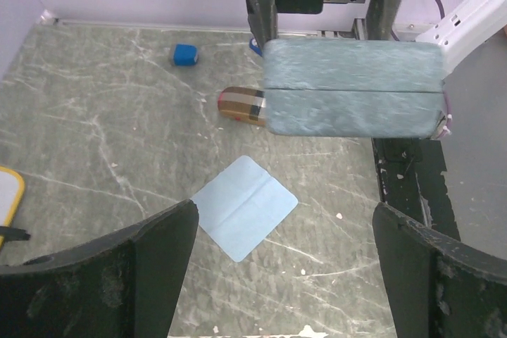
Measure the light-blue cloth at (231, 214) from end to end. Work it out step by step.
True size ≈ 13.6 cm
Endpoints: (210, 236), (270, 176)
Apparent size = √((270 − 210)² + (236 − 176)²) = 85 px
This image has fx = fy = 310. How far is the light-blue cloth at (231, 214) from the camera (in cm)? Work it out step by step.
Distance = focal length × true size / apparent size = 310 × 13.6 / 85 = 49.6 cm
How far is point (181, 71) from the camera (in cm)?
61.5
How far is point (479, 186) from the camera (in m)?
0.536
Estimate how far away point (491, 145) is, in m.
0.579
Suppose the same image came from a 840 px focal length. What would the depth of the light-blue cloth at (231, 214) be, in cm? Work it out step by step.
Distance = focal length × true size / apparent size = 840 × 13.6 / 85 = 134.4 cm
